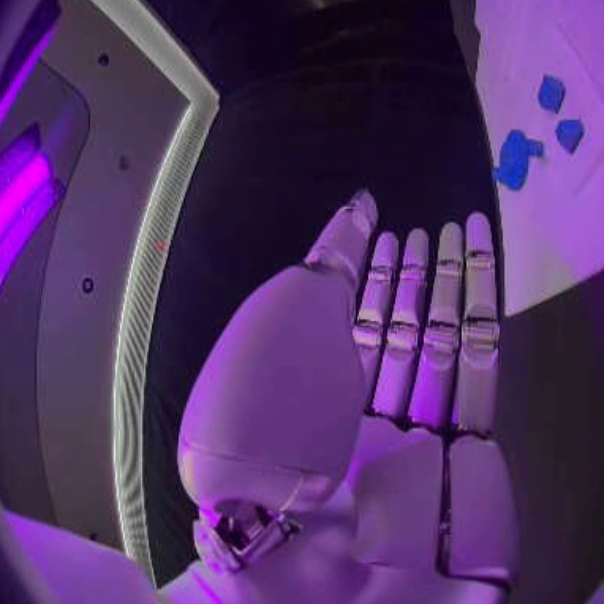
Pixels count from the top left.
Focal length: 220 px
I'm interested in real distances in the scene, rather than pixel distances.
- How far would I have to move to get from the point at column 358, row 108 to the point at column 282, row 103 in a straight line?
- about 48.4 centimetres
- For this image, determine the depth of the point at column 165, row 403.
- about 105.1 centimetres
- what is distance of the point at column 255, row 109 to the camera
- about 111.6 centimetres
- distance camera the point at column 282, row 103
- about 100.4 centimetres
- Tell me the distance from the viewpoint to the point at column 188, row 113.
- about 130.8 centimetres
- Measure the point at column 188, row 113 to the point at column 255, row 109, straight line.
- about 66.6 centimetres
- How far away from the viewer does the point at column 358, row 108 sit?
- about 75.9 centimetres
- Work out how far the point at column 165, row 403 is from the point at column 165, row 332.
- about 32.6 centimetres
